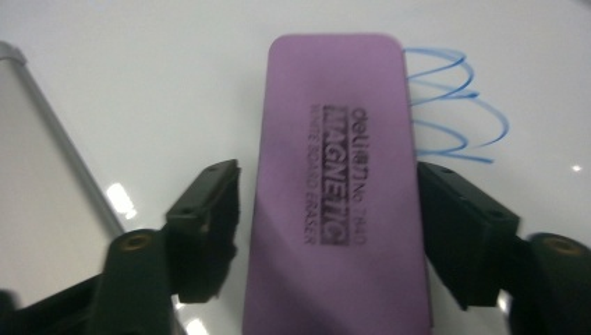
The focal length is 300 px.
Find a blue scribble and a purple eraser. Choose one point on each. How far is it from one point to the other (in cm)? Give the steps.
Blue scribble: at (459, 92), depth ~ 13.8 cm
Purple eraser: at (338, 271), depth ~ 7.7 cm
Gap across the image ~ 8.8 cm
Depth gap = 13.8 - 7.7 = 6.1 cm
Straight-line distance = sqrt(gap across the image**2 + depth gap**2) = sqrt(8.8**2 + 6.1**2) = 10.7 cm
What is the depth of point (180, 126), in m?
0.140
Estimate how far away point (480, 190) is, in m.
0.075
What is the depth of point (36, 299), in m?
0.115
